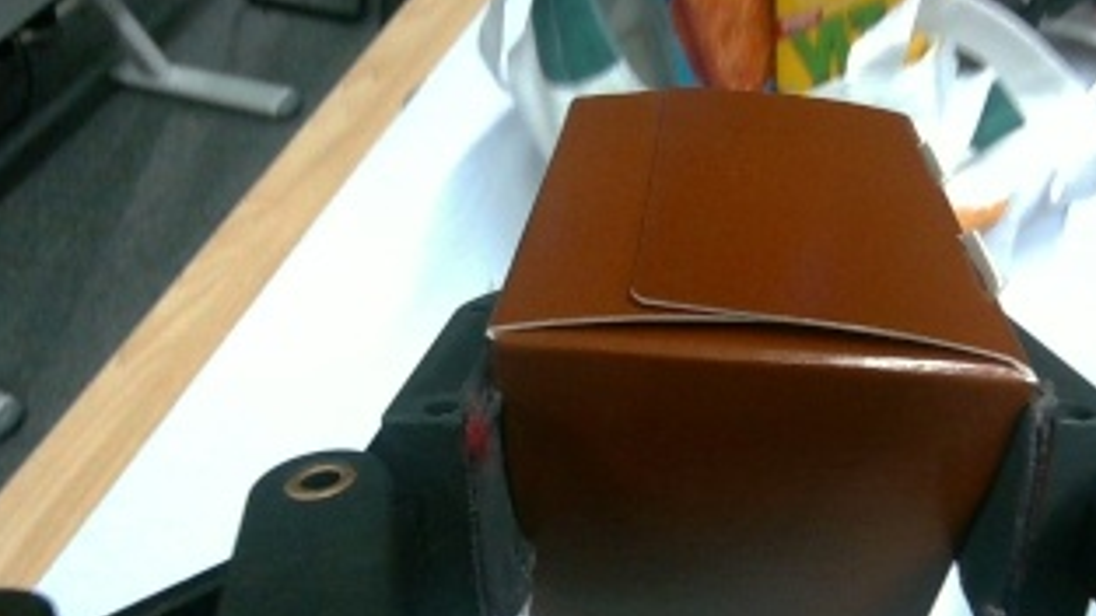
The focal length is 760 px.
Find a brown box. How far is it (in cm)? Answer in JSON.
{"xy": [768, 383], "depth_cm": 7.6}
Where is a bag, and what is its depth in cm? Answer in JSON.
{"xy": [576, 29], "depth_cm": 28.1}
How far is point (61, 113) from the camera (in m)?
1.634
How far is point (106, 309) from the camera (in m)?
1.281
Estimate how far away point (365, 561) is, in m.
0.061
